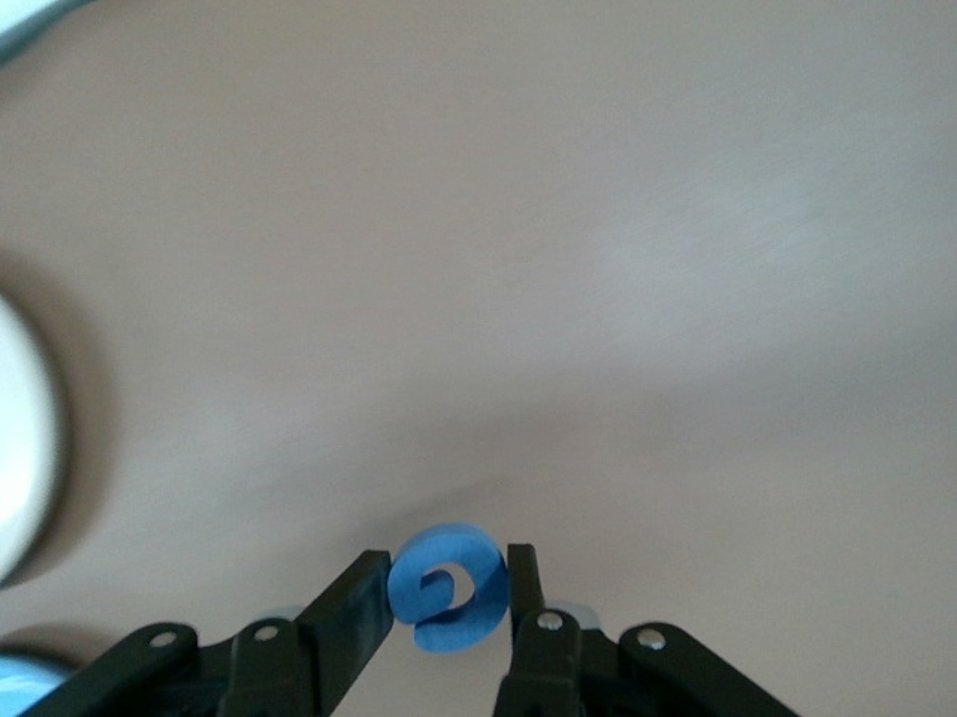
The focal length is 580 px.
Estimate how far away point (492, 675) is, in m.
0.271
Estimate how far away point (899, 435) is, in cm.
24.1
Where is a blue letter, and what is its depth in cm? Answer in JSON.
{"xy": [444, 584], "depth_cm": 15.6}
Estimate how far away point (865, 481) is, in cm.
24.4
